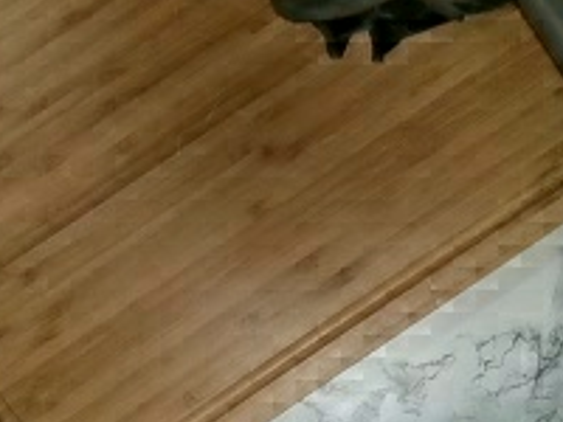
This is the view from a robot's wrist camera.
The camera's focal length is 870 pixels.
Measure the cutting board located at <204, 212> to the point at <288, 173>, straight line.
[A] 10.2 cm
[B] 22.4 cm
[C] 4.6 cm
[D] 2.1 cm
C

Compute the depth of the point at <420, 237> in camera coordinates.
[A] 29.5 cm
[B] 42.9 cm
[C] 62.3 cm
B

Please compute the straight-line distance between the point at <420, 237> and the point at <429, 263>.
[A] 1.3 cm
[B] 2.3 cm
A

Find the distance between the cutting board located at <204, 212> and the camera.
[A] 89.7 cm
[B] 20.7 cm
[C] 186.6 cm
[D] 43.1 cm
D

What depth does the camera see the point at <474, 46> at?
[A] 88.1 cm
[B] 44.0 cm
B

